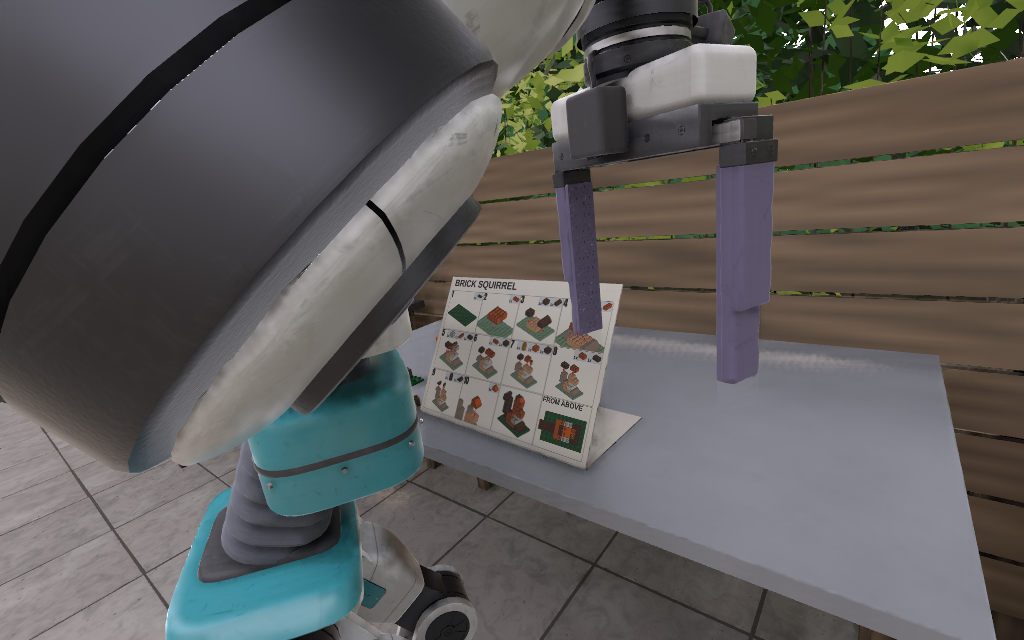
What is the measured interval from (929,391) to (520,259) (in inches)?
44.80

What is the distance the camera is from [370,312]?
62 millimetres

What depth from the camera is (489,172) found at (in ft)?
5.31

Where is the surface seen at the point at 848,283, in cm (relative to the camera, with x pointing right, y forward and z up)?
(77.9, 107.2, 8.5)

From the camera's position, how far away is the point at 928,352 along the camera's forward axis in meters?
1.02

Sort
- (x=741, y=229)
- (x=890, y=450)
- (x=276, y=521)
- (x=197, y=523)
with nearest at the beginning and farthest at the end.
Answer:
(x=741, y=229)
(x=276, y=521)
(x=890, y=450)
(x=197, y=523)

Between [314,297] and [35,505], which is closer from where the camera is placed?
[314,297]

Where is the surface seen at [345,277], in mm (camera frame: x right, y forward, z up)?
(-18, 49, 5)

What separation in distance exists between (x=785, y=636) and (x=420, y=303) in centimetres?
157.9

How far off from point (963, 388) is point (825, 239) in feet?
1.39

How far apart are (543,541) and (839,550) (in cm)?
122.4

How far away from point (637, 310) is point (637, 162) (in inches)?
16.98

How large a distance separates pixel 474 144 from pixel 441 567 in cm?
104.5

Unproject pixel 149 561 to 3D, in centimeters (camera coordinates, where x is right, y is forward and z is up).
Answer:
(-137.2, 175.3, -91.4)

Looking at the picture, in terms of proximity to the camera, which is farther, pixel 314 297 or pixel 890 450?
pixel 890 450

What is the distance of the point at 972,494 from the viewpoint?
41.26 inches

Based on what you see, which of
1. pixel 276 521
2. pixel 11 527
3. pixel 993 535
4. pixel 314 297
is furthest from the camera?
pixel 11 527

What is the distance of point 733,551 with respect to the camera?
0.54 meters

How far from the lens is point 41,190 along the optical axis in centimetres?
3.8

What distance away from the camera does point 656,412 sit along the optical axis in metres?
0.88

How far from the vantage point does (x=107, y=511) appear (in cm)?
211.3

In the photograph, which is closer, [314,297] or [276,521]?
[314,297]

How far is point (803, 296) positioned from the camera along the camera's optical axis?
1.14 meters
